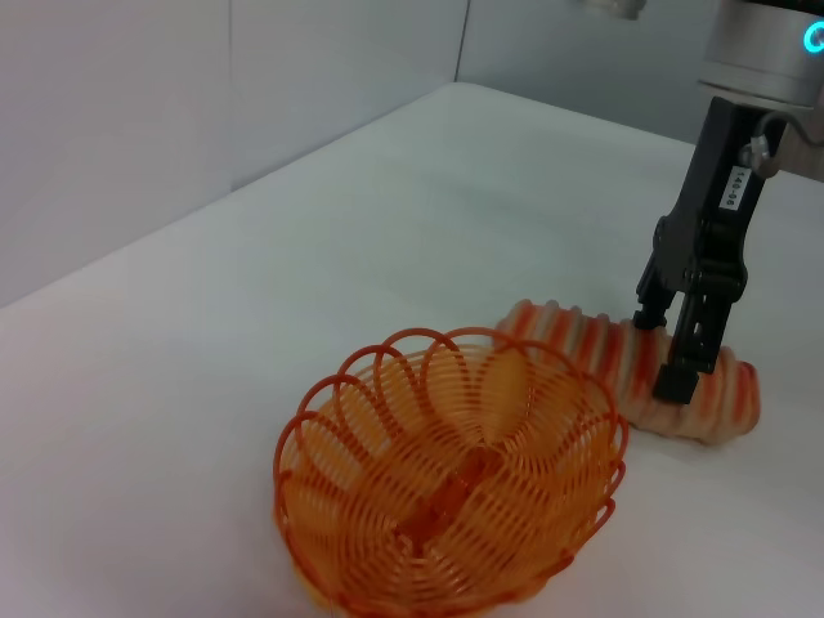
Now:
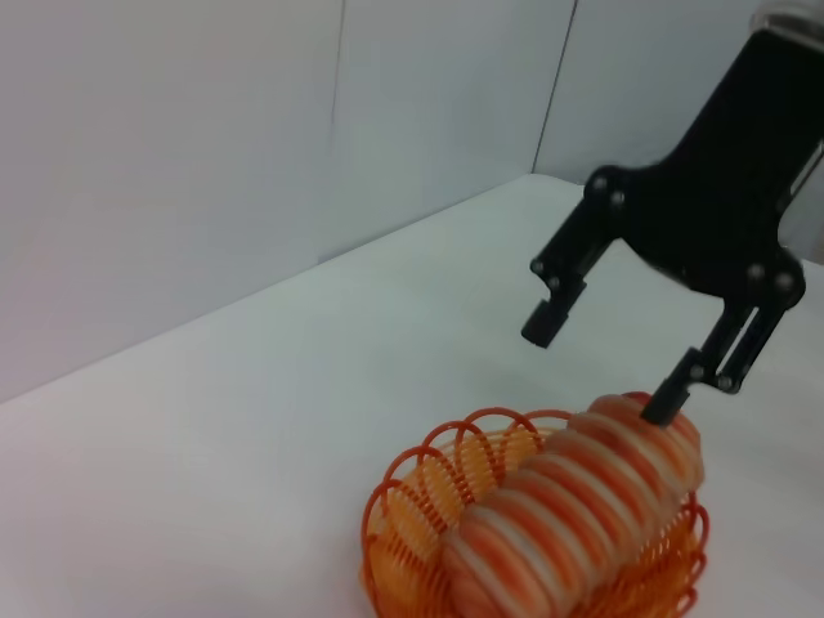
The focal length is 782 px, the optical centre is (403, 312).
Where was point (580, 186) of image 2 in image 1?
[503, 92]
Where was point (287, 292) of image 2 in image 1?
[197, 220]
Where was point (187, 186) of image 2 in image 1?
[69, 108]
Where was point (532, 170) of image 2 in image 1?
[455, 78]
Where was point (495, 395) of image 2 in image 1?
[418, 316]
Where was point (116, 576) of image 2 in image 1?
[19, 530]
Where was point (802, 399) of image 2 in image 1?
hidden
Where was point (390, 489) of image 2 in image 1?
[305, 422]
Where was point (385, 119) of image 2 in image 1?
[290, 26]
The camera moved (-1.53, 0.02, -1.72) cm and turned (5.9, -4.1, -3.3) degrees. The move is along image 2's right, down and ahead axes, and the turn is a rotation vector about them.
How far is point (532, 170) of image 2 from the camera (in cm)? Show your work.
Same point in image 1: (455, 78)
Lens distortion: small
Corrected for the turn = (455, 78) rotated by (-5.9, 4.1, 3.3) degrees = (521, 167)
Parallax in x = 521 - 532 = -11 px
Pixels from centre = 521 - 403 = 118 px
Depth = (focal length * move right - pixels from centre * move ahead) / parallax = (782 * (-1.53) - 118 * (-1.72)) / (-11) = (-1196.46 - (-202.96)) / (-11) = -993.5 / (-11) = 90.3 cm
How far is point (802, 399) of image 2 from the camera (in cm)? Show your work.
Same point in image 1: hidden, so can't triangulate
Depth by eye: about 54.3 cm
